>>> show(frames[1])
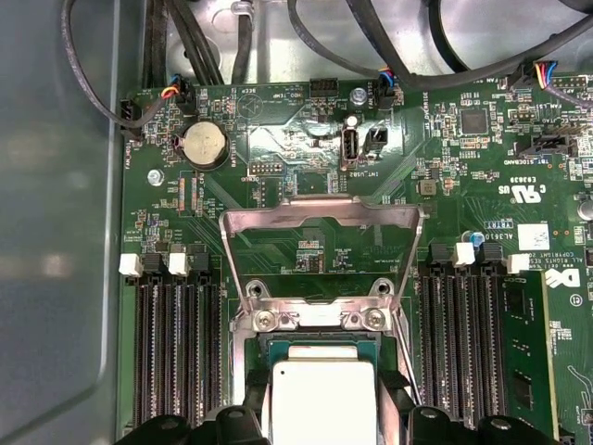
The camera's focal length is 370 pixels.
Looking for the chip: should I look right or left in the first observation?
right
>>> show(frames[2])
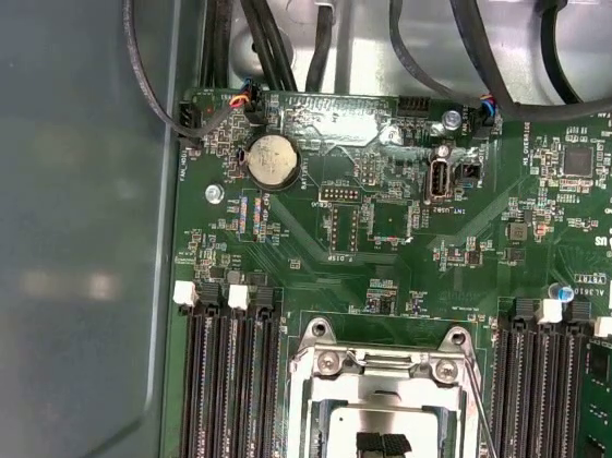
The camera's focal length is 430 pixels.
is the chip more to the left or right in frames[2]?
right
